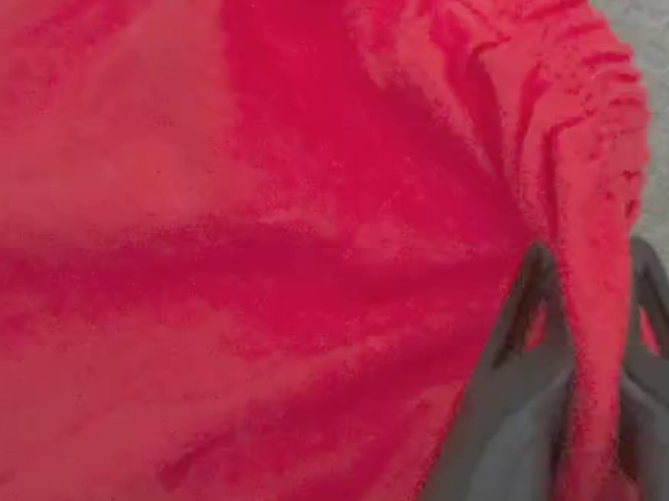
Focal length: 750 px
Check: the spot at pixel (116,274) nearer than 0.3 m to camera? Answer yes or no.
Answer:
yes
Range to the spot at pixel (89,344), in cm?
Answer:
16.7 cm
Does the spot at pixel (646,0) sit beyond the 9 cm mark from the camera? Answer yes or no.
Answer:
yes
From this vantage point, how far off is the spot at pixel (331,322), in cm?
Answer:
14.8 cm
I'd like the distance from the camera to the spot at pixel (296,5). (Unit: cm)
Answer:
15.1 cm
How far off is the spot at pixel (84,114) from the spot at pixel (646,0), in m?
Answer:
0.116 m
